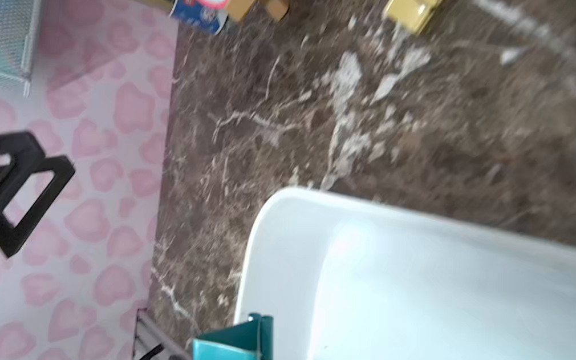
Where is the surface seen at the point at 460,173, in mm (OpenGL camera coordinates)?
(92, 3, -217)

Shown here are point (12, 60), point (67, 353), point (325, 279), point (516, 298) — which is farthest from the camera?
point (67, 353)

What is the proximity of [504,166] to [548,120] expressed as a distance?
2.6 cm

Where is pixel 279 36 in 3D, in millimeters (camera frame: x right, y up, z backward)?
(-11, 136, -400)

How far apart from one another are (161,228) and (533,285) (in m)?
0.576

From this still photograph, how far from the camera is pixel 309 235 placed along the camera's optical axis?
264 mm

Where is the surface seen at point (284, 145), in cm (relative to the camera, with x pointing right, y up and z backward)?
(-0.5, 2.9, -36.4)

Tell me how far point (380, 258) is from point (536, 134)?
10.4 centimetres

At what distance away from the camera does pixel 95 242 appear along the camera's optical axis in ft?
2.172

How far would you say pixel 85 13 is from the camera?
0.673 m

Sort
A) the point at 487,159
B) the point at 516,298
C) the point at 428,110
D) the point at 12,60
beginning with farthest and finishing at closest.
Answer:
the point at 12,60, the point at 428,110, the point at 487,159, the point at 516,298

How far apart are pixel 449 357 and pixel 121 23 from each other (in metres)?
0.739

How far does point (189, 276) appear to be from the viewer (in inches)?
20.13

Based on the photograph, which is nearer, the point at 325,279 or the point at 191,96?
the point at 325,279

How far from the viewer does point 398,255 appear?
23.6 cm

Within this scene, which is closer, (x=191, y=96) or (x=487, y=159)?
(x=487, y=159)

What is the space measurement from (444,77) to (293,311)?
0.562ft

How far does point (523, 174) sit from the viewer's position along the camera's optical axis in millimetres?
191

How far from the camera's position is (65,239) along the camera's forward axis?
2.083 ft

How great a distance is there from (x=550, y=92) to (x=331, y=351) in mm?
191

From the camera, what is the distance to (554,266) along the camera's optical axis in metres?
0.173

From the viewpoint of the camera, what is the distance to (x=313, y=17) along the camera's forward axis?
13.94 inches

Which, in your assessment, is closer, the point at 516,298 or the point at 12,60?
the point at 516,298
